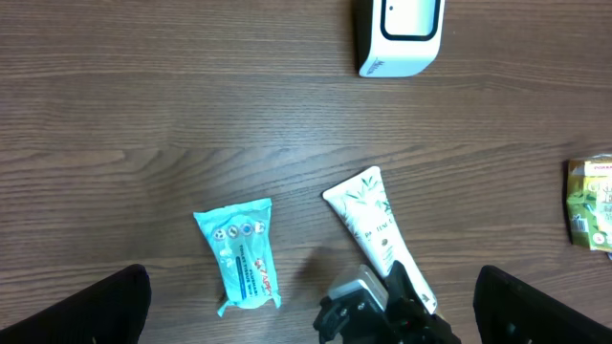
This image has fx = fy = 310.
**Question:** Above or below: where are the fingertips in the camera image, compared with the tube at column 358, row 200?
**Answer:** below

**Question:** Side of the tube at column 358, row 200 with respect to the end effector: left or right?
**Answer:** right

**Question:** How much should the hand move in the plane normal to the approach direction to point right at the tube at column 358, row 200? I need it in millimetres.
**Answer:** right 62 mm / down 127 mm

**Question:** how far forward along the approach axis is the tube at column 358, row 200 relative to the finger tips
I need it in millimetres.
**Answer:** 259 mm

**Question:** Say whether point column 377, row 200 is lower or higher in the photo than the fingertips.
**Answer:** higher

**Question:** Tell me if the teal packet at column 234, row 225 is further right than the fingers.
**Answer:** nope

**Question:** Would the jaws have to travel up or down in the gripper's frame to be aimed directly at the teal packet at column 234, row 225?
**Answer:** down

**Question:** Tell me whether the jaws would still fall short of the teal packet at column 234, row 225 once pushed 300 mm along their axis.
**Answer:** nope

